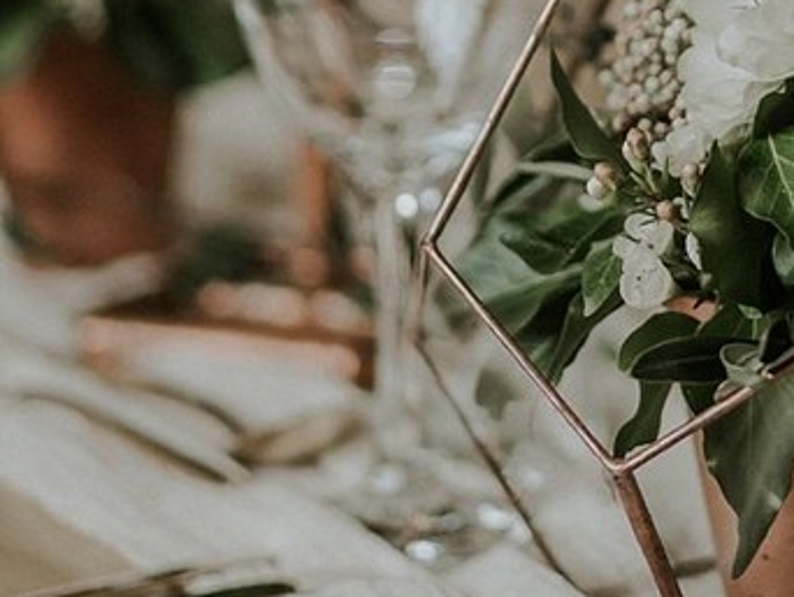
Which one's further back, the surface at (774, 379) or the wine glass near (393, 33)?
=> The wine glass near (393, 33).
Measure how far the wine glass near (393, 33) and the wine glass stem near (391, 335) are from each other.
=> Approx. 7.7cm.
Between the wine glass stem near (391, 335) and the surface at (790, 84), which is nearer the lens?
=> The surface at (790, 84).
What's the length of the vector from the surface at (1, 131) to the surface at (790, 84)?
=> Approx. 43.6cm.
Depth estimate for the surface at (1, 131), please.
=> Approx. 117.8cm.
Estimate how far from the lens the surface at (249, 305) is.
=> Approx. 111.0cm.
